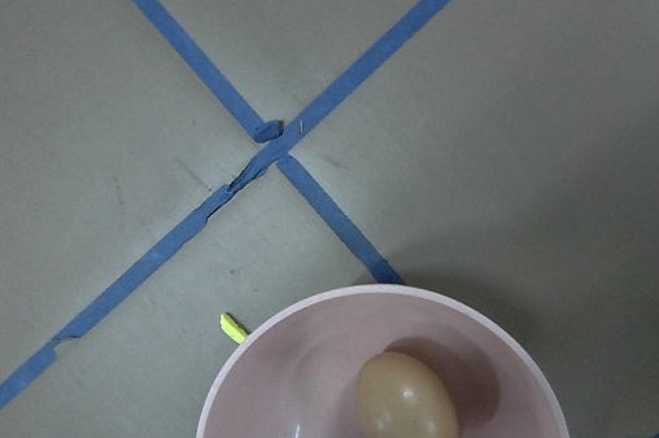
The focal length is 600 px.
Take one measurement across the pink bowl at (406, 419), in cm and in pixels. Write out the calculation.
Actual size: about 14.1 cm
Opposite edges: (200, 419), (563, 419)
Size in pixels = 563 - 200 = 363 px
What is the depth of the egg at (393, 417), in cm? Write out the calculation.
Actual size: about 4.0 cm
Opposite edges: (364, 432), (447, 391)
Size in pixels = sqrt((447 - 364)^2 + (432 - 391)^2) = 93 px
Depth = focal length * actual size / size in pixels = 600 * 4.0 / 93 = 25.8 cm
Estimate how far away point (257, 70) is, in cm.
28.0
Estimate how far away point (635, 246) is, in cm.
27.8
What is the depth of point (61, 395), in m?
0.30
